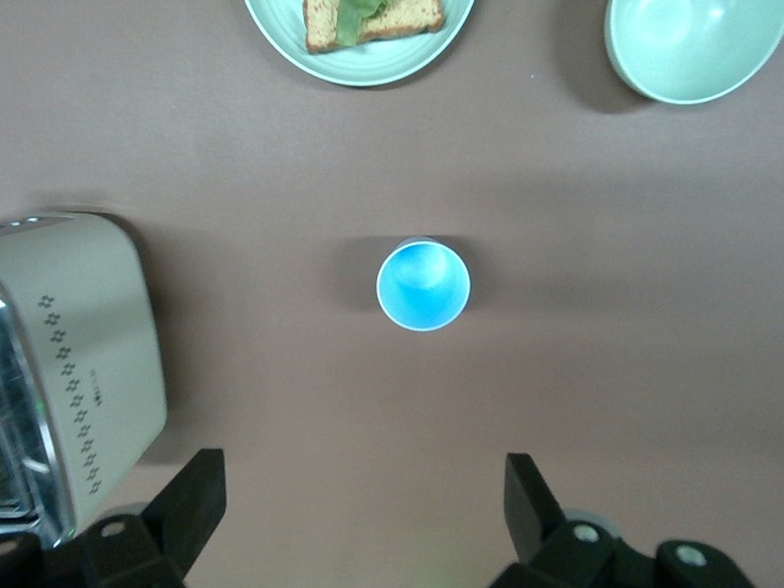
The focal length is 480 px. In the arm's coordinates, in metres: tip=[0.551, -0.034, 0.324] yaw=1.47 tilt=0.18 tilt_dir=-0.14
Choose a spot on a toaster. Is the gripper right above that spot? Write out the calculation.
Toaster: at (82, 398)
Spot straight below the gripper: (385, 288)
Offset right in the image ≈ -0.234 m
Offset up in the image ≈ -0.064 m
Image right, in the arm's axes = (cos(yaw), sin(yaw)) = (cos(1.47), sin(1.47)) = (0.101, 0.995)
Image up, in the arm's axes = (-sin(yaw), cos(yaw)) = (-0.995, 0.101)
Move = offset right × image right + offset up × image up = -0.234 × (0.101, 0.995) + (-0.064) × (-0.995, 0.101) = (0.040, -0.239) m
Target = tip + move = (0.551, -0.034) + (0.040, -0.239) = (0.591, -0.273) m
Distance to move = √(0.040² + (-0.239)²) = 0.242 m
Lined up (within 0.02 m)? 0.242 ≥ 0.02, so no
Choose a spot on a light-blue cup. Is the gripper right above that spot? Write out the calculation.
Light-blue cup: at (423, 284)
Spot straight below the gripper: (385, 288)
Offset right in the image ≈ 0.036 m
Offset up in the image ≈ -0.010 m
Image right, in the arm's axes = (cos(yaw), sin(yaw)) = (cos(1.47), sin(1.47)) = (0.101, 0.995)
Image up, in the arm's axes = (-sin(yaw), cos(yaw)) = (-0.995, 0.101)
Move = offset right × image right + offset up × image up = 0.036 × (0.101, 0.995) + (-0.010) × (-0.995, 0.101) = (0.014, 0.035) m
Target = tip + move = (0.551, -0.034) + (0.014, 0.035) = (0.565, 0.001) m
Distance to move = √(0.014² + 0.035²) = 0.038 m
Lined up (within 0.02 m)? 0.038 ≥ 0.02, so no
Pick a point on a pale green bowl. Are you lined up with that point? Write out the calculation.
Pale green bowl: at (684, 52)
Spot straight below the gripper: (385, 288)
Offset right in the image ≈ 0.258 m
Offset up in the image ≈ 0.196 m
Image right, in the arm's axes = (cos(yaw), sin(yaw)) = (cos(1.47), sin(1.47)) = (0.101, 0.995)
Image up, in the arm's axes = (-sin(yaw), cos(yaw)) = (-0.995, 0.101)
Move = offset right × image right + offset up × image up = 0.258 × (0.101, 0.995) + 0.196 × (-0.995, 0.101) = (-0.169, 0.277) m
Target = tip + move = (0.551, -0.034) + (-0.169, 0.277) = (0.382, 0.243) m
Distance to move = √((-0.169)² + 0.277²) = 0.324 m
Lined up (within 0.02 m)? 0.324 ≥ 0.02, so no
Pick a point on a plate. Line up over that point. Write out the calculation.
Plate: at (376, 61)
Spot straight below the gripper: (385, 288)
Offset right in the image ≈ -0.004 m
Offset up in the image ≈ 0.194 m
Image right, in the arm's axes = (cos(yaw), sin(yaw)) = (cos(1.47), sin(1.47)) = (0.101, 0.995)
Image up, in the arm's axes = (-sin(yaw), cos(yaw)) = (-0.995, 0.101)
Move = offset right × image right + offset up × image up = -0.004 × (0.101, 0.995) + 0.194 × (-0.995, 0.101) = (-0.193, 0.016) m
Target = tip + move = (0.551, -0.034) + (-0.193, 0.016) = (0.358, -0.018) m
Distance to move = √((-0.193)² + 0.016²) = 0.194 m
Already lined up (within 0.02 m)? 0.194 ≥ 0.02, so no
